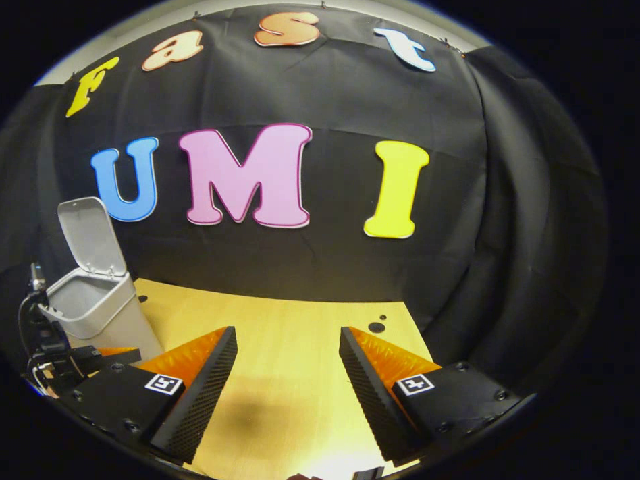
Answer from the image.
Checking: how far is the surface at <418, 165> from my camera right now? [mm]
Around 540mm.

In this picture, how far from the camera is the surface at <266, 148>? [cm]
Around 50.0cm.

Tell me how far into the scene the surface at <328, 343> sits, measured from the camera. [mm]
Around 555mm.

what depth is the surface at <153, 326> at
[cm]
Around 47.3cm.

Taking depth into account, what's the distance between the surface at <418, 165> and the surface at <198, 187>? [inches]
Around 24.8in.

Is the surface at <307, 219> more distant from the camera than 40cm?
Yes.

